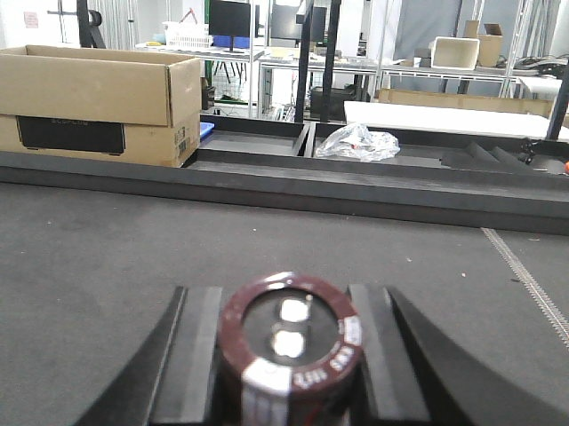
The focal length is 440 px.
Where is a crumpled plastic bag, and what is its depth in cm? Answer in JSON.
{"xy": [360, 142], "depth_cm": 167.4}
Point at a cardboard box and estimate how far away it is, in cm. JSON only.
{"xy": [98, 102], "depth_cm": 97.2}
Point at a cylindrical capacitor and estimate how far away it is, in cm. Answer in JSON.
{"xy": [290, 346], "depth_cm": 8.7}
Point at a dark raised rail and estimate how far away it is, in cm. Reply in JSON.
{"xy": [284, 182], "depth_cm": 96.5}
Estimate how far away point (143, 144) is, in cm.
101.4
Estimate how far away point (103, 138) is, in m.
1.01
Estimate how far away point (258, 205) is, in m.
1.00
